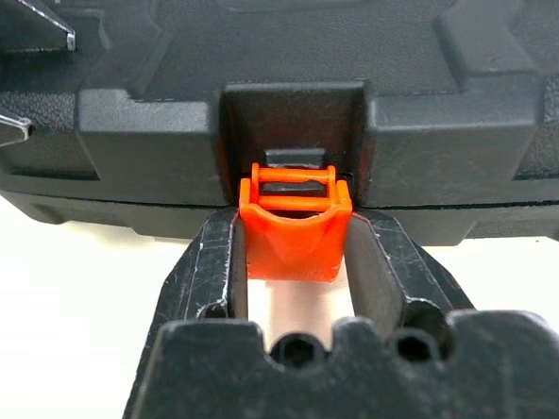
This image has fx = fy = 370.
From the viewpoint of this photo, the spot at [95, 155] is 95mm away.
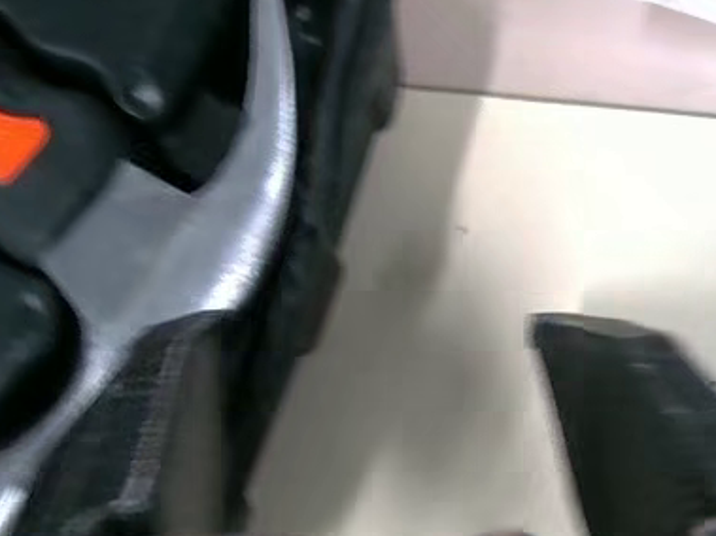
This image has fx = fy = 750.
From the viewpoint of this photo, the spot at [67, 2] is 141mm away.
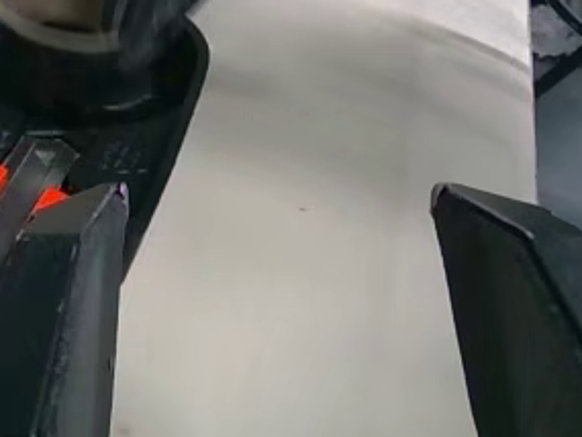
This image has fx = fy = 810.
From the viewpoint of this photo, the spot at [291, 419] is 213mm away.
